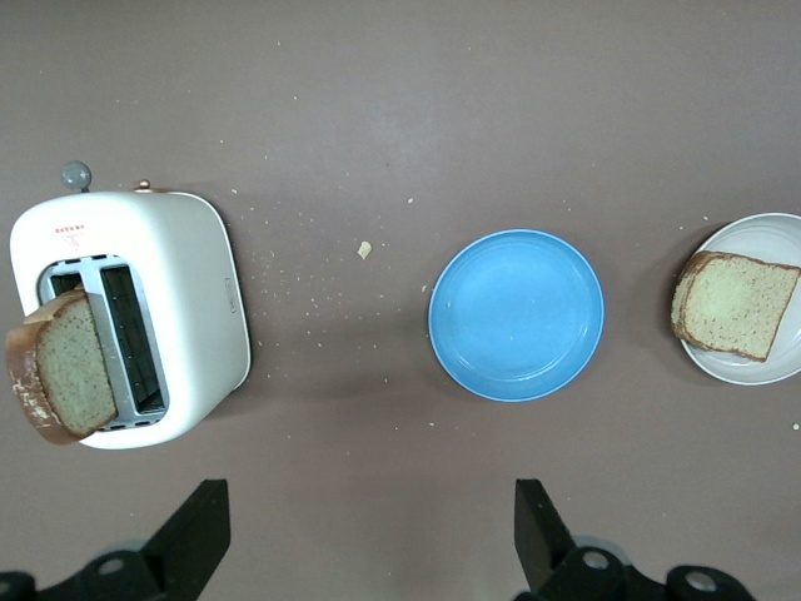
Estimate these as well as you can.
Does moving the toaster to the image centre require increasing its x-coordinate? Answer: yes
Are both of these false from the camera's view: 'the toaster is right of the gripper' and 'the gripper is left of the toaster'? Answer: yes
